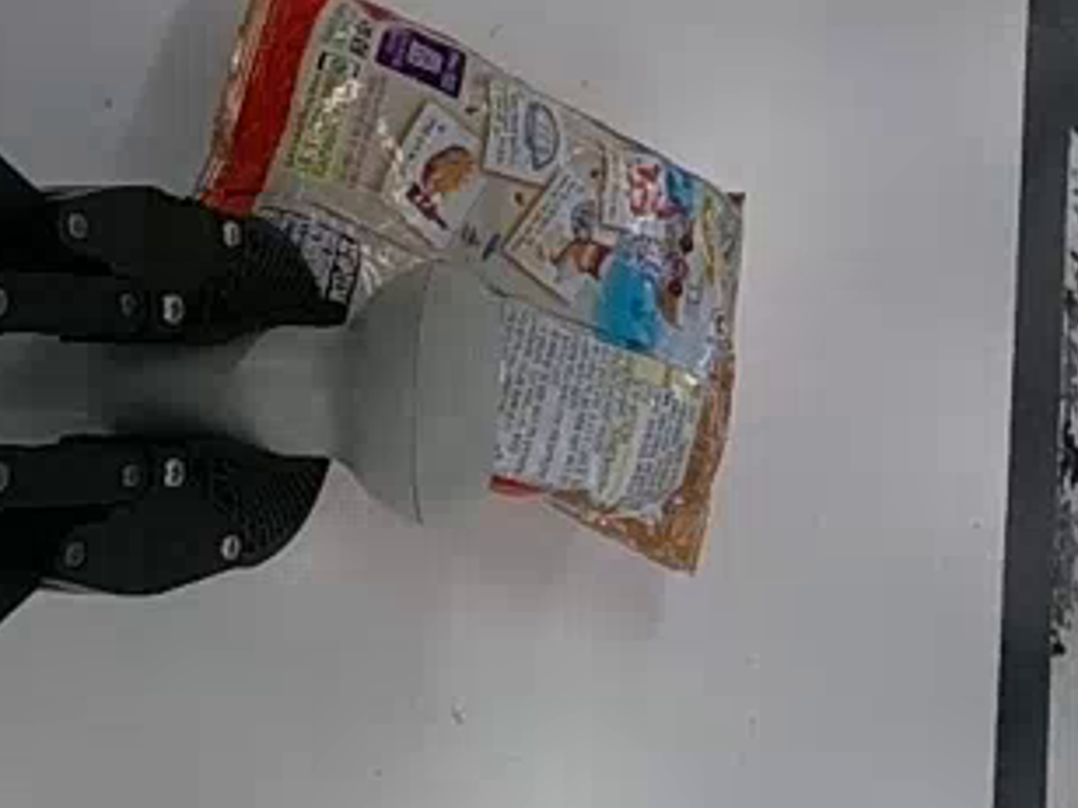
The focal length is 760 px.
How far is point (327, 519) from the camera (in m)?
0.27
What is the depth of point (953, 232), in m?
0.52
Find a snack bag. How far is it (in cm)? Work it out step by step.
Location: (407, 155)
Opposite edges: (219, 120), (729, 406)
Span in pixels = sqrt((729 - 219)^2 + (406 - 120)^2) = 585 px
True span ≈ 20.9 cm
Distance from the camera = focal length * true span / span in pixels = 760 * 20.9 / 585 = 27.2 cm
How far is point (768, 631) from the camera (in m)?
0.38
